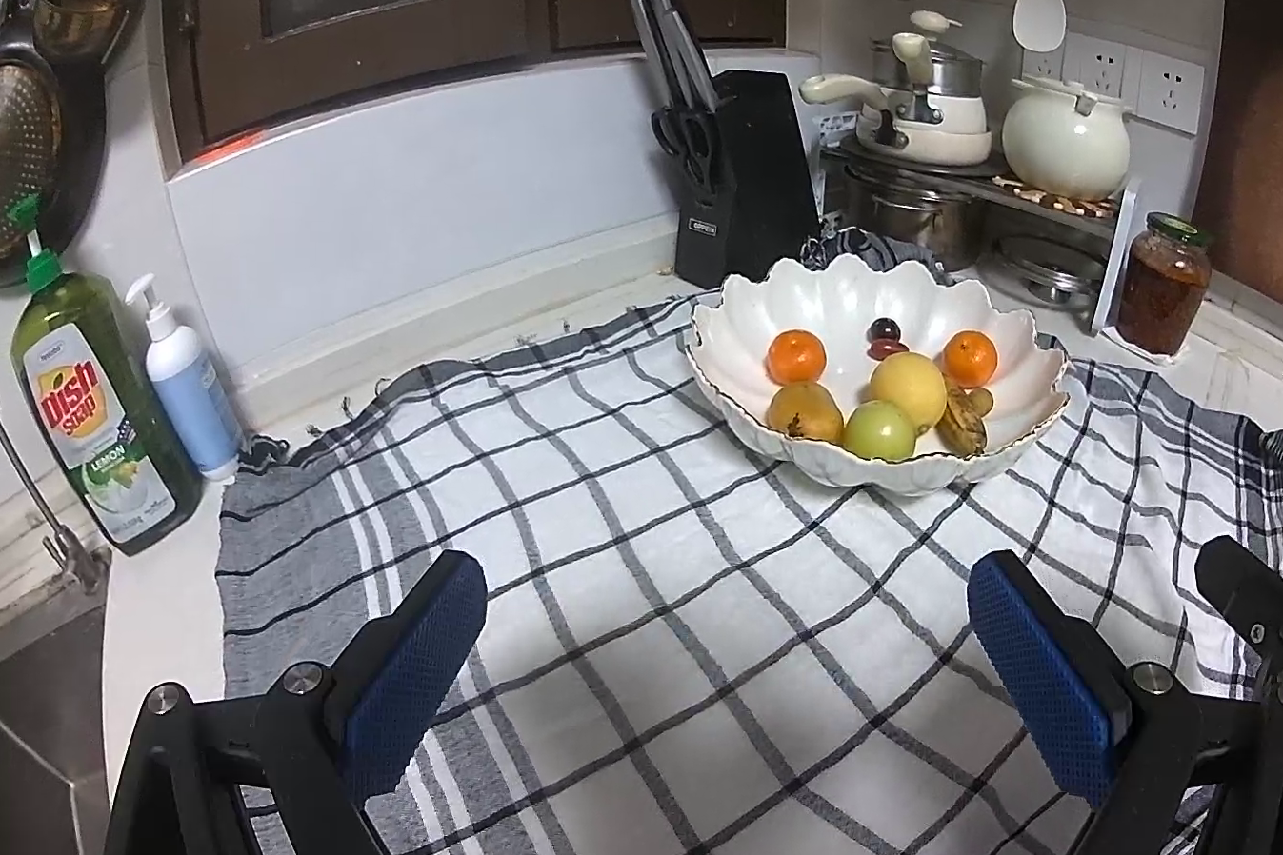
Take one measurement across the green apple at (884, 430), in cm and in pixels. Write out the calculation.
Actual size ≈ 4.7 cm
Edges: (846, 425), (917, 436)
Size in pixels = √((917 − 846)² + (436 − 425)²) = 72 px
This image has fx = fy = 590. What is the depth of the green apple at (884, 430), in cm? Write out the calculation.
Depth = focal length × actual size / size in pixels = 590 × 4.7 / 72 = 38.5 cm
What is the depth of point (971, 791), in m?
0.207
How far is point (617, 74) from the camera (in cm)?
54.3
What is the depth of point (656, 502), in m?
0.374
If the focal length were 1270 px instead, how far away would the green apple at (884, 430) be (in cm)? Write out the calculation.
Depth = focal length × actual size / size in pixels = 1270 × 4.7 / 72 = 82.9 cm
